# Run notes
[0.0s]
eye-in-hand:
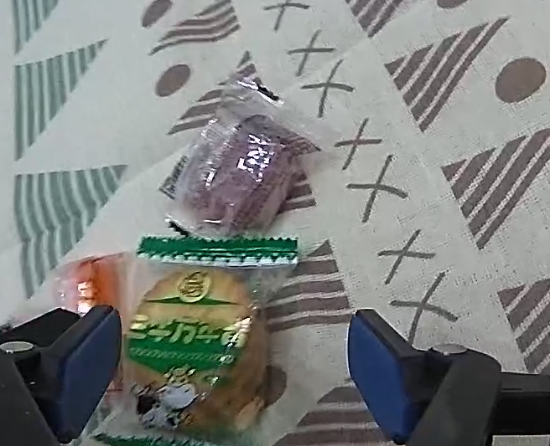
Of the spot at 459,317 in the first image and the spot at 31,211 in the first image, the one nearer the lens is the spot at 459,317 in the first image.
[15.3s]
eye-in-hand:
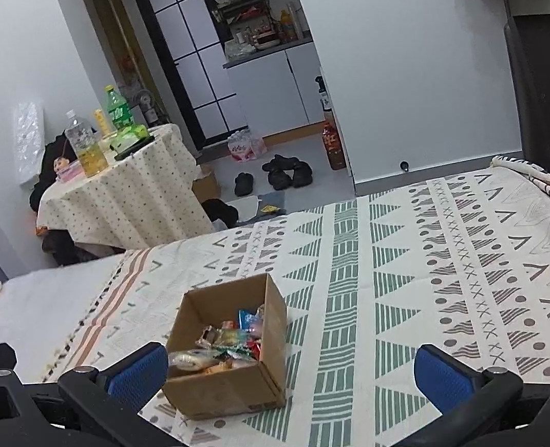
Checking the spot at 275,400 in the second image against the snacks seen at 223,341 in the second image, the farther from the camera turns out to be the snacks seen at 223,341 in the second image.
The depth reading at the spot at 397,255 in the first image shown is 7.6 inches.
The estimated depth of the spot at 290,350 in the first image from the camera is 7.9 inches.
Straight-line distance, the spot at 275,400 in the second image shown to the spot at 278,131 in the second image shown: 108.0 inches.
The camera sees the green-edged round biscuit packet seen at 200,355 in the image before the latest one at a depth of 7.4 inches.
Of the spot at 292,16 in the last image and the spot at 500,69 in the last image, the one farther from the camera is the spot at 292,16 in the last image.
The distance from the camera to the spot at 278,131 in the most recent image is 118.9 inches.
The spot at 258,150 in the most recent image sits 112.2 inches from the camera.
